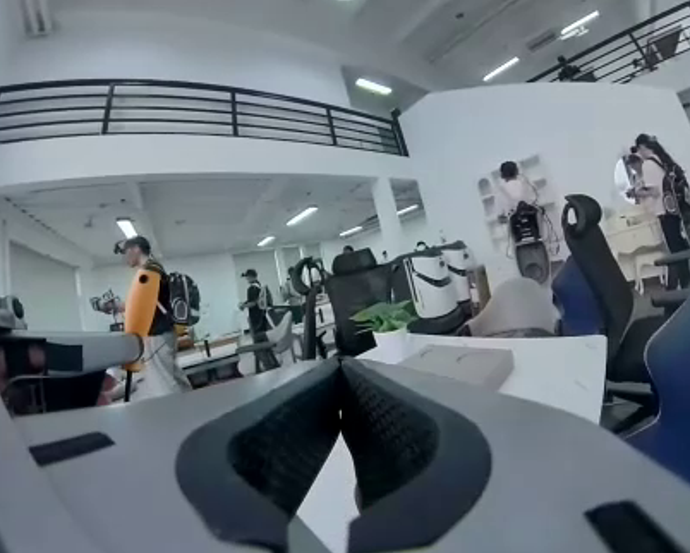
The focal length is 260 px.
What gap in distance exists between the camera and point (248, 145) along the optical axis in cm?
265.7

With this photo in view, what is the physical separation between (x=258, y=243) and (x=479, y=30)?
7727 mm

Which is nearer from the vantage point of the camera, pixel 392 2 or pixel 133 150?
pixel 133 150

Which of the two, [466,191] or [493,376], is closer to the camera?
[493,376]

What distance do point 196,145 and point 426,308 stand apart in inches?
129.23

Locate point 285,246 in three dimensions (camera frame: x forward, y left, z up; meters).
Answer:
(7.248, 1.698, 0.839)

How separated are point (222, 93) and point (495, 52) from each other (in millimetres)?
6809

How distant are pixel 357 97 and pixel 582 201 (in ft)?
18.915

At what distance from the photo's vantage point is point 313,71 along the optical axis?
3583mm

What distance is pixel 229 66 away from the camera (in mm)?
2764

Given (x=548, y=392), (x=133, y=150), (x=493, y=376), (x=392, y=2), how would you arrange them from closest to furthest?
1. (x=548, y=392)
2. (x=493, y=376)
3. (x=133, y=150)
4. (x=392, y=2)

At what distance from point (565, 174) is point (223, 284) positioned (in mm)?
7624

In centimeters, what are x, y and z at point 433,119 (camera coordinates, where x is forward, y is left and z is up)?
(366.2, -148.8, 257.2)

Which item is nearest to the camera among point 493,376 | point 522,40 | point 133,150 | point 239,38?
point 493,376

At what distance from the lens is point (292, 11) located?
10.095 feet

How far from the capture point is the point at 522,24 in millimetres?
3598

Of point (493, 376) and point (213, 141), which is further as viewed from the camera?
point (213, 141)

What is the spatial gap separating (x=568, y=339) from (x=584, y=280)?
106.8 cm

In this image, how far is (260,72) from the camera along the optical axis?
302.9cm

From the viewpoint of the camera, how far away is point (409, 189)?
5.021m

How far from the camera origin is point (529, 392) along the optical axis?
1.434 feet

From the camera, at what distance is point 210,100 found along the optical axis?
2.526 meters

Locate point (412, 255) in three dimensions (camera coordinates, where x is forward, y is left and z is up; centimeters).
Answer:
(317.9, -85.2, 25.9)
